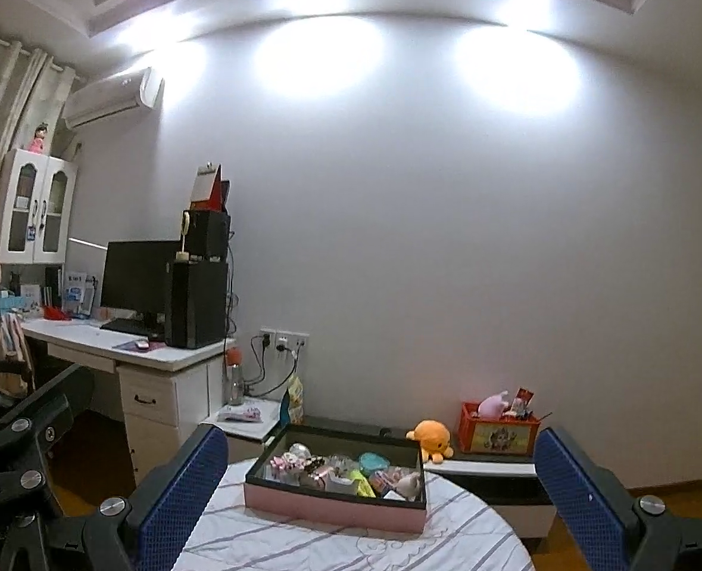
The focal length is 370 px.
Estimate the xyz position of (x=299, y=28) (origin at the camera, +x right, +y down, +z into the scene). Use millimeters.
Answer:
(-319, -1485, 1727)

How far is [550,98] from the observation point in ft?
4.977

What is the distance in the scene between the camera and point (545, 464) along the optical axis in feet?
0.317

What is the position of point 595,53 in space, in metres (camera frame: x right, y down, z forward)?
(1.365, -1.416, 1.463)

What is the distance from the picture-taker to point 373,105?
1.653 meters

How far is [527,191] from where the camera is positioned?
1541 millimetres

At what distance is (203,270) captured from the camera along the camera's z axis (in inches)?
57.81

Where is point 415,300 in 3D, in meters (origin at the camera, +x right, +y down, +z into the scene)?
(0.284, 0.066, 1.612)

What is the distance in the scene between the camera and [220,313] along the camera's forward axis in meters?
1.622

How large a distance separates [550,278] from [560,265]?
84 mm

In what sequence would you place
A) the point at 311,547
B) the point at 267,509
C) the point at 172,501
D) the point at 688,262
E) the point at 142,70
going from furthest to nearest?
the point at 142,70
the point at 688,262
the point at 267,509
the point at 311,547
the point at 172,501

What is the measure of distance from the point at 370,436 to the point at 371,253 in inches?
41.31

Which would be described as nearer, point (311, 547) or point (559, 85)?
point (311, 547)

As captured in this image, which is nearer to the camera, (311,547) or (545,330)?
(311,547)

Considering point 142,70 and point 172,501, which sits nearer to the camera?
point 172,501

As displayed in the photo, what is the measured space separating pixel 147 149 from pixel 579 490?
2383 mm

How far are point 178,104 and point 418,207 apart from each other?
5.095ft

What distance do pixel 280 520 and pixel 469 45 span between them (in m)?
2.115

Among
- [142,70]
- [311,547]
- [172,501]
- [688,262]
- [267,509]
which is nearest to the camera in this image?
[172,501]

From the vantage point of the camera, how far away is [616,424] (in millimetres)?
1442

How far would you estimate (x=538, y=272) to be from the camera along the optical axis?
5.022 ft

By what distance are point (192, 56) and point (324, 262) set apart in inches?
64.61

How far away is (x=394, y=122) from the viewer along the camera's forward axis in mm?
1636
